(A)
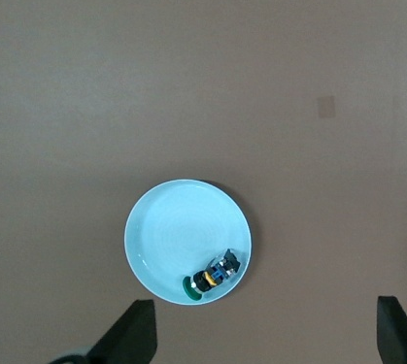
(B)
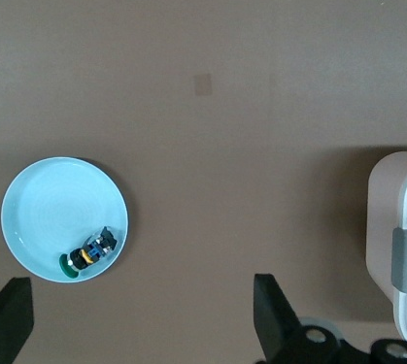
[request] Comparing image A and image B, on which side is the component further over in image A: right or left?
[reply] right
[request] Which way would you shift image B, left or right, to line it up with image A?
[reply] right
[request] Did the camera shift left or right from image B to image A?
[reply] left
